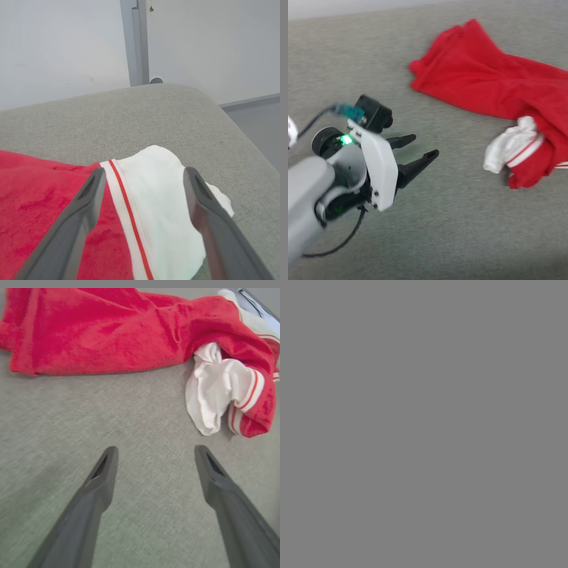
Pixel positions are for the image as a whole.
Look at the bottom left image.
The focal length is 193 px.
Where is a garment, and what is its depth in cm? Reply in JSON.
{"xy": [104, 331], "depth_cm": 18.5}
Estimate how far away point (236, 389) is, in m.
0.20
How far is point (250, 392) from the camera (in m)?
0.19
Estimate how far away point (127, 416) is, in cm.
18.8
